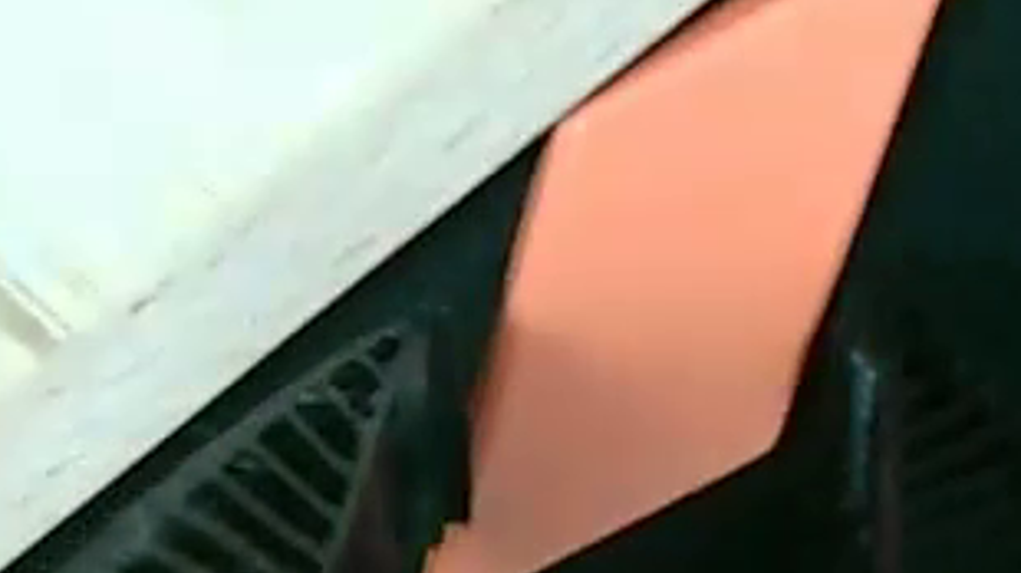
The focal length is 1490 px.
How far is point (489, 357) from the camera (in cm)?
13.3
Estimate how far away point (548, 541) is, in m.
0.139
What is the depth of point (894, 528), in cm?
10.0
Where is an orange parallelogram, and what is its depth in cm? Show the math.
Position in the image: (703, 209)
Edges: (531, 194), (827, 305)
Span in pixels = sqrt((827 - 531)**2 + (305 - 194)**2) = 316 px
True span ~ 2.8 cm
Depth = focal length * true span / span in pixels = 1490 * 2.8 / 316 = 13.2 cm
